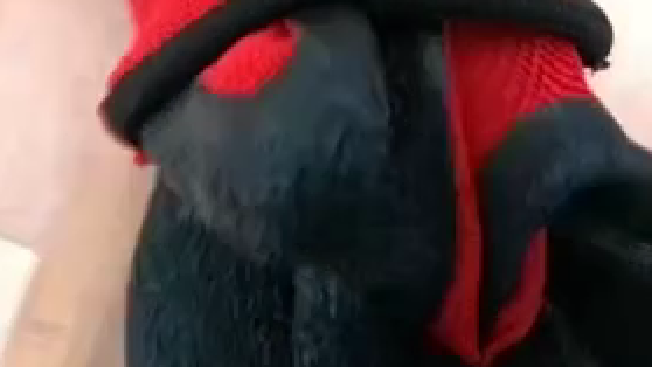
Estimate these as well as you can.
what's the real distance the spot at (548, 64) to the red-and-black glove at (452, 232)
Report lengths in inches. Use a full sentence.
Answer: The segment joining the spot at (548, 64) and the red-and-black glove at (452, 232) has a length of 1.0 in.
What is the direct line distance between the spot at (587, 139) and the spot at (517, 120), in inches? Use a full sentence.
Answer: Going straight from the spot at (587, 139) to the spot at (517, 120) covers 0.4 in.
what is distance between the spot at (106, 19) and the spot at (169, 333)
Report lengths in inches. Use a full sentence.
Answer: Measured in 3D, the distance from the spot at (106, 19) to the spot at (169, 333) is 2.2 in.
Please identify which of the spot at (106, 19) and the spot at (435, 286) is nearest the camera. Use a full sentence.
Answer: Between the spot at (106, 19) and the spot at (435, 286), the one closer to the camera is the spot at (435, 286).
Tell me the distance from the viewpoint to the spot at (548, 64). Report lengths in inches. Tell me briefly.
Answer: The spot at (548, 64) is at a depth of 3.9 in.
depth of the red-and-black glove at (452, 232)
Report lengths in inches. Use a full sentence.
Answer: The camera sees the red-and-black glove at (452, 232) at a depth of 3.6 in.
